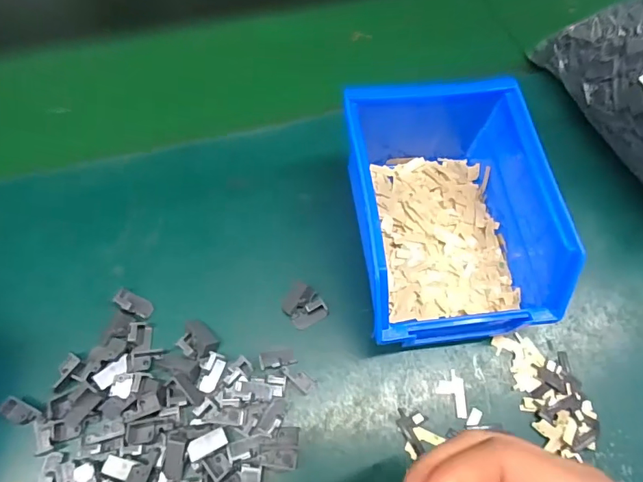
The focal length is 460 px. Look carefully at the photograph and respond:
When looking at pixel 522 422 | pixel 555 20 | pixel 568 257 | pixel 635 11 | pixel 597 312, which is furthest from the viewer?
pixel 555 20

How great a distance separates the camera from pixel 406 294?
0.929 feet

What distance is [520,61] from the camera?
0.40 m

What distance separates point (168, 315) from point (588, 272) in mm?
271

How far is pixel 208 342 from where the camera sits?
10.47 inches

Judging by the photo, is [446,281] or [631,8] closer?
[446,281]

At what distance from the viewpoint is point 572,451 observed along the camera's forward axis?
0.26 meters

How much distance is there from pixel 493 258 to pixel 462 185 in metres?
0.06

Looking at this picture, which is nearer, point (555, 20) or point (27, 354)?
point (27, 354)

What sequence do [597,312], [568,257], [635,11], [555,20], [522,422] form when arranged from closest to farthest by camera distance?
[568,257], [522,422], [597,312], [635,11], [555,20]

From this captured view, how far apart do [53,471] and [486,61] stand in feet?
1.42

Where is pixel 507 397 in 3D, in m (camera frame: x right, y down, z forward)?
(0.110, 0.092, 0.269)

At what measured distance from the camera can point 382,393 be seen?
26.6 centimetres

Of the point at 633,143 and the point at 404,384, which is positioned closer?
the point at 404,384

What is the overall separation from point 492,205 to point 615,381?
0.13 meters

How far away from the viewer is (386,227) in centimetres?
30.0

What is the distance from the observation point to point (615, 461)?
0.26 metres

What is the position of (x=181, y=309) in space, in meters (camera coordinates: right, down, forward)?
(-0.086, 0.042, 0.281)

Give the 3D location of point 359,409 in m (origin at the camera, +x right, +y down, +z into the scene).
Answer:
(0.022, 0.097, 0.262)

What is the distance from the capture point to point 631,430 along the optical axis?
265 mm

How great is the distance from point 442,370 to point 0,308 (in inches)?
10.45

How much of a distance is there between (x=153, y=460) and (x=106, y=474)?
23 millimetres

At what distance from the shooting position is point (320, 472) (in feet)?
0.81
